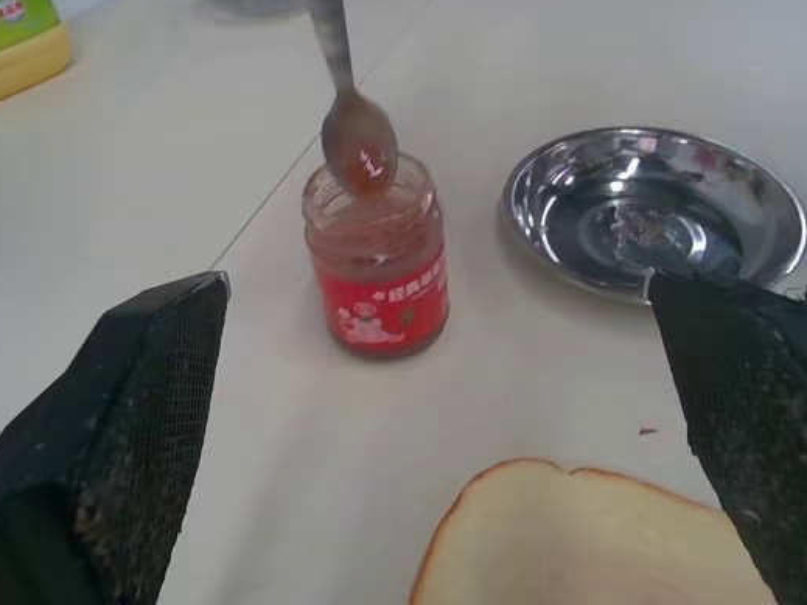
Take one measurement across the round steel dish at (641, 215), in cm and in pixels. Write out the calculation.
Actual size ~ 14.0 cm
Opposite edges: (501, 215), (804, 215)
Size in pixels = 804 - 501 = 303 px
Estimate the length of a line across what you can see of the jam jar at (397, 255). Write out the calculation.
Actual size ~ 5.3 cm
Opposite edges: (315, 269), (444, 248)
Size in pixels = sqrt((444 - 315)**2 + (269 - 248)**2) = 131 px
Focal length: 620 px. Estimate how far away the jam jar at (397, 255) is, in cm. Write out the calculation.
Distance from the camera = focal length * actual size / size in pixels = 620 * 5.3 / 131 = 25.1 cm
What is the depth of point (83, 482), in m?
0.056
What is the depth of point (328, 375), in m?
0.271
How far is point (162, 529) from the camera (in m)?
0.070
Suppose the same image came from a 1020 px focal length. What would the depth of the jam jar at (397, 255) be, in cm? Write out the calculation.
Distance from the camera = focal length * actual size / size in pixels = 1020 * 5.3 / 131 = 41.3 cm
